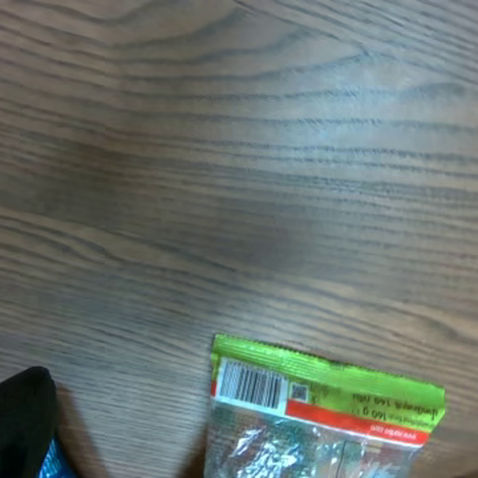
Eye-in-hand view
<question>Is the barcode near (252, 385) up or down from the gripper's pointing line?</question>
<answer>down</answer>
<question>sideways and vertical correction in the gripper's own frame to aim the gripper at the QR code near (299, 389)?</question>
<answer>13mm to the right; 105mm down</answer>
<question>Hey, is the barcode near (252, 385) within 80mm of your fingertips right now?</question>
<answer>nope</answer>
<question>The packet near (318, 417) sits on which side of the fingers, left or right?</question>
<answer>right</answer>
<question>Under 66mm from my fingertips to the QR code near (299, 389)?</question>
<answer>nope</answer>
